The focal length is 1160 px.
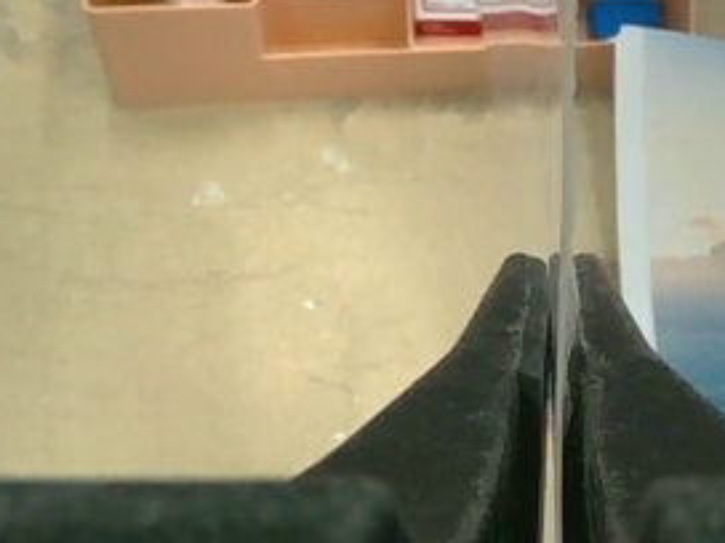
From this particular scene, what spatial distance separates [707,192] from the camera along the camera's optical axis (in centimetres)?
63.3

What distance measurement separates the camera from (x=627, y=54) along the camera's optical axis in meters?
0.627

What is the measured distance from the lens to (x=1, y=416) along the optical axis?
59.6 cm

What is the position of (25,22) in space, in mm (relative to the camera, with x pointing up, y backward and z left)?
(144, -694, 190)

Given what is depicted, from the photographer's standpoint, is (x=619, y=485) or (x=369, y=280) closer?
(x=619, y=485)

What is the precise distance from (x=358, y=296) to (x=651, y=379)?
0.522 meters

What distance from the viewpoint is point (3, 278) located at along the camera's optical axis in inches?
24.69

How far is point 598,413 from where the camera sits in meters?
0.091

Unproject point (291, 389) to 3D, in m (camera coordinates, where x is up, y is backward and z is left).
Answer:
(-0.058, -0.598, 0.032)

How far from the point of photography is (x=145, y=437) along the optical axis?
23.20 inches

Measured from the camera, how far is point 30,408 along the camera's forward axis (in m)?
0.597

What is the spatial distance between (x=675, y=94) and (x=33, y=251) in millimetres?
354

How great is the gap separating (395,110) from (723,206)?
0.195 m

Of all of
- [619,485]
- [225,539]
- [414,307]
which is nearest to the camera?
[225,539]

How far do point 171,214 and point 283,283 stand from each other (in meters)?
0.073

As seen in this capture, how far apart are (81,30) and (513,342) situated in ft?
2.055

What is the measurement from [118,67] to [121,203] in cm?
7.2

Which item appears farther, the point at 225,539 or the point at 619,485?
the point at 619,485

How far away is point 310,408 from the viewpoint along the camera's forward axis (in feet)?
1.946

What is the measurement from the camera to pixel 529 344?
0.356 ft

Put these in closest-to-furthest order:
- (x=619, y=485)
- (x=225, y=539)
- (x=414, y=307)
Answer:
(x=225, y=539), (x=619, y=485), (x=414, y=307)

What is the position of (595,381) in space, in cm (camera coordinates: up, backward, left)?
(-0.9, -9.7, -2.0)

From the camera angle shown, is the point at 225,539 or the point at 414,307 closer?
the point at 225,539
